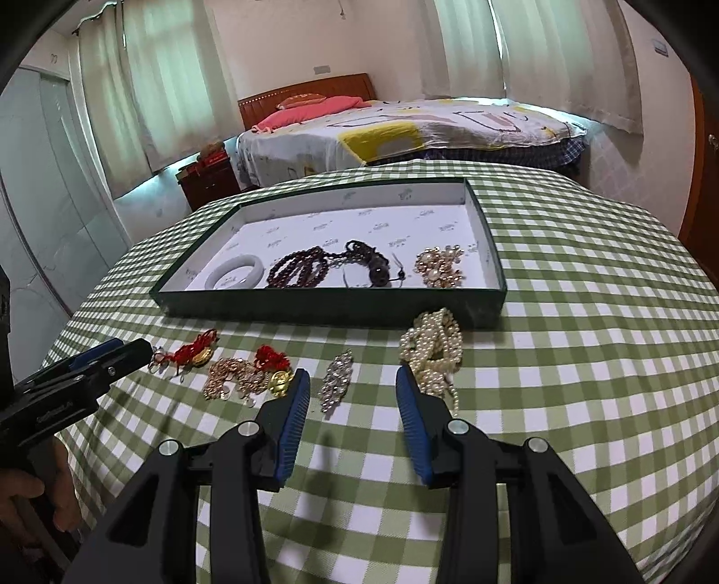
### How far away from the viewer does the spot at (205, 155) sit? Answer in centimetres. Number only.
175.2

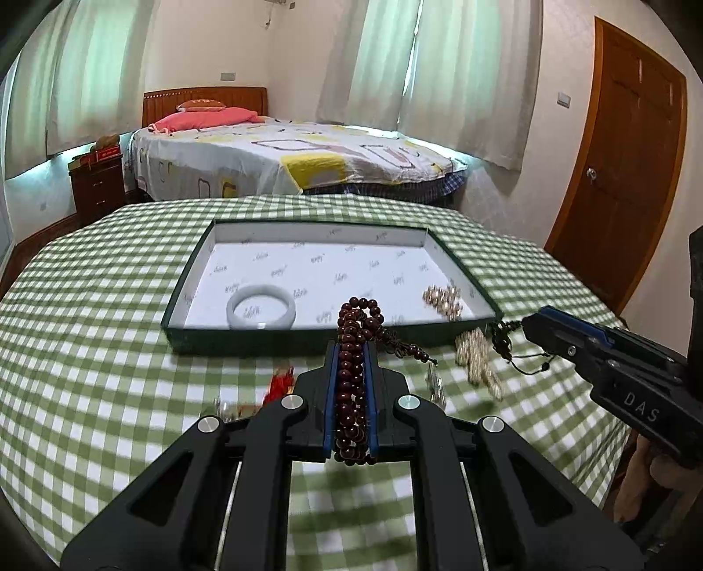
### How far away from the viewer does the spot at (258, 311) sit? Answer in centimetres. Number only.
25.7

